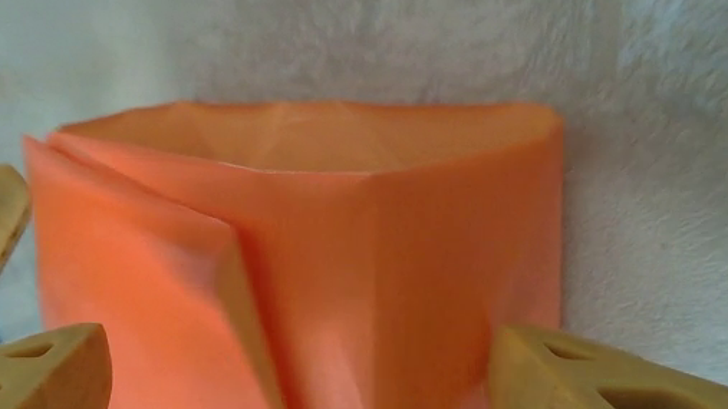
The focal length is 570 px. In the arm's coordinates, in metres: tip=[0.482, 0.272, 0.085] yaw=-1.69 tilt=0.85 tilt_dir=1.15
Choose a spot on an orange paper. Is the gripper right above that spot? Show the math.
Orange paper: pixel (392, 231)
Where the gripper would land: (299, 349)
Error right in the picture ≈ 0.012 m
Error up in the picture ≈ 0.023 m
Picture right, in the arm's axes = (cos(yaw), sin(yaw)) = (cos(-1.69), sin(-1.69)) = (-0.119, -0.993)
Picture up, in the arm's axes = (-sin(yaw), cos(yaw)) = (0.993, -0.119)
Move = error right × picture right + error up × picture up = 0.012 × (-0.119, -0.993) + 0.023 × (0.993, -0.119) = (0.021, -0.015) m
New position = tip + move = (0.482, 0.272) + (0.021, -0.015) = (0.503, 0.257) m
Length of the move = √(0.021² + (-0.015)²) = 0.026 m
Lined up (within 0.02 m)? 0.026 ≥ 0.02, so no
